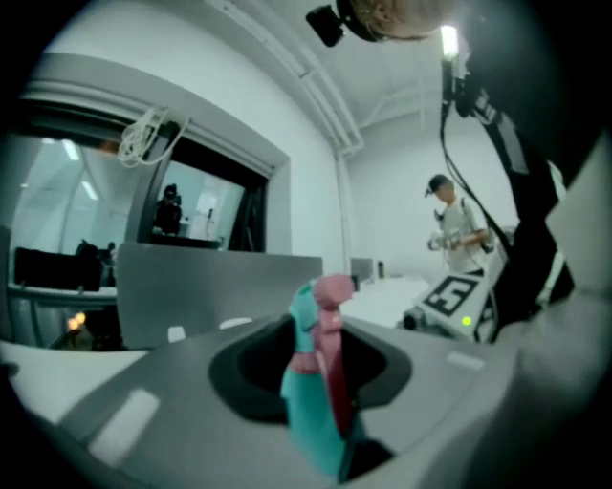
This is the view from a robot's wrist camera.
- the spot at pixel (249, 120) camera range: 0.67m
- distance from camera to the spot at pixel (193, 330): 0.28m
- the spot at pixel (390, 308) or the spot at pixel (420, 167) in front: The spot at pixel (390, 308)
- the spot at pixel (430, 274) distance from viewpoint: 1.47m
- the spot at pixel (414, 254) or the spot at pixel (371, 152) farther away: The spot at pixel (371, 152)
